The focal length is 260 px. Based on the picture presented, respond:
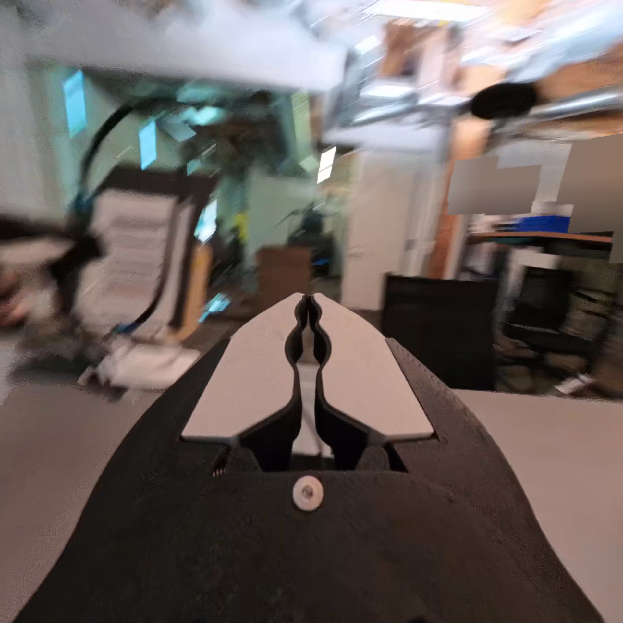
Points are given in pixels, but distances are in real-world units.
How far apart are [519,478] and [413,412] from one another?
62.2 centimetres

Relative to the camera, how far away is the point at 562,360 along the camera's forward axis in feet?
8.945

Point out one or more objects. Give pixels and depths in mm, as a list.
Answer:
- black chair [438, 330]: 935 mm

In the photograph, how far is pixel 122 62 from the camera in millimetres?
2376

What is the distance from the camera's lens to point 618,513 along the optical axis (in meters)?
0.438

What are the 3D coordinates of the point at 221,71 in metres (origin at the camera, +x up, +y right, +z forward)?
(2.198, -0.824, 2.391)

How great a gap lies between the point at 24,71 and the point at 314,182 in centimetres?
370.5

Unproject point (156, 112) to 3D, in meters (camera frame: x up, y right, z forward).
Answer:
(3.016, -2.343, 3.960)

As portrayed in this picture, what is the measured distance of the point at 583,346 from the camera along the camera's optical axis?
201.0cm

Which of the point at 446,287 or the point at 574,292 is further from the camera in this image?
the point at 574,292

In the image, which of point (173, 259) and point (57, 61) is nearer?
point (173, 259)

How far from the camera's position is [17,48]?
2.348 metres

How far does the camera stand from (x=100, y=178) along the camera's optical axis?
12.816 ft

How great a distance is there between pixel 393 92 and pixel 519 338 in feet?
9.353

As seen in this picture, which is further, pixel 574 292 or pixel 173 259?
pixel 574 292

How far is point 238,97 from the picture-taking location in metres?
3.307

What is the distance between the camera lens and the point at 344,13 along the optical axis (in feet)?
7.099

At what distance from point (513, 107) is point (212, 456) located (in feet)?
7.184
